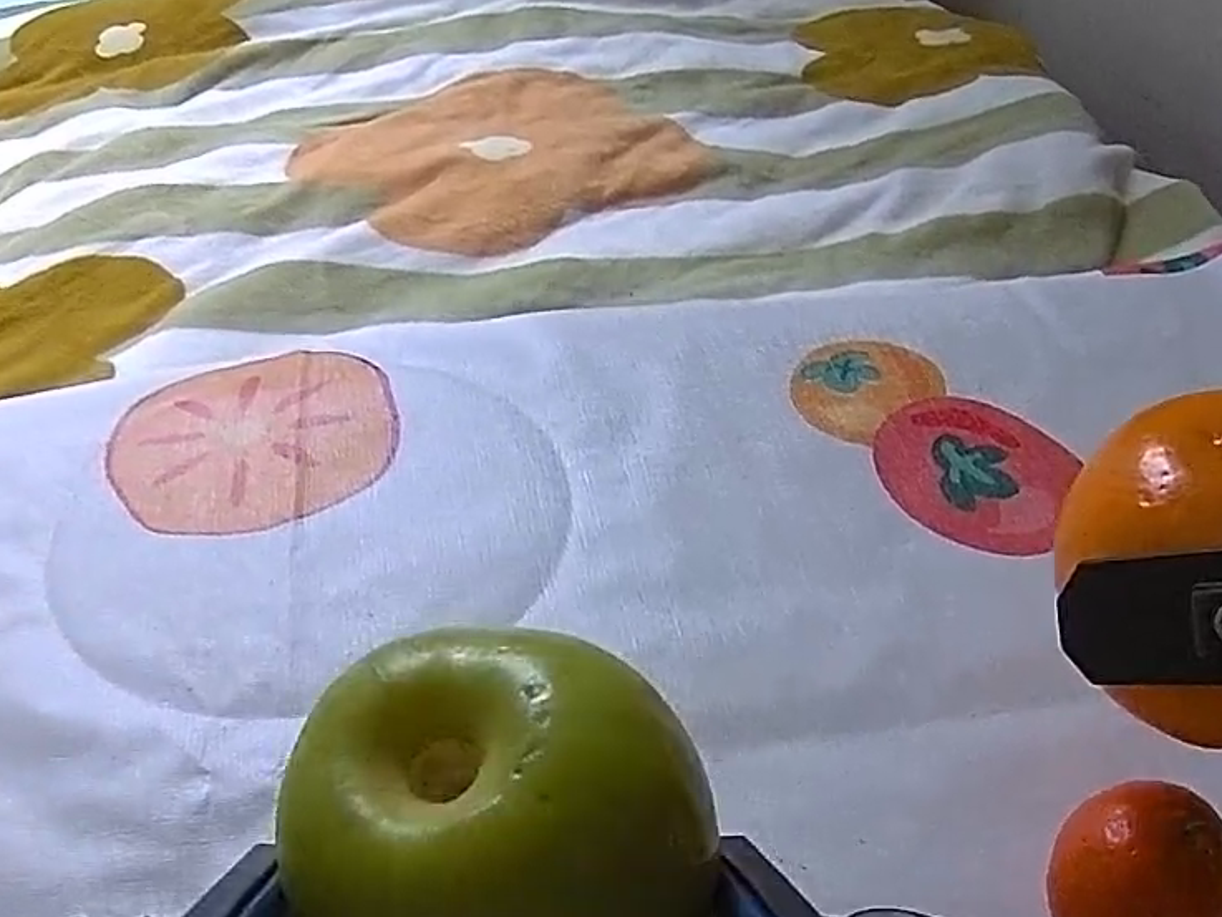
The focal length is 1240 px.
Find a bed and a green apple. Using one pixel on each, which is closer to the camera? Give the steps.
Bed: pixel (692, 503), depth ≈ 30.3 cm
Green apple: pixel (496, 843), depth ≈ 11.9 cm
Compare the depths: 11.9 < 30.3
Closer to the camera: green apple
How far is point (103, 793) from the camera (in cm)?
24.8
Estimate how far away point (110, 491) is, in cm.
31.9
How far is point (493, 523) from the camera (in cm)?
30.1
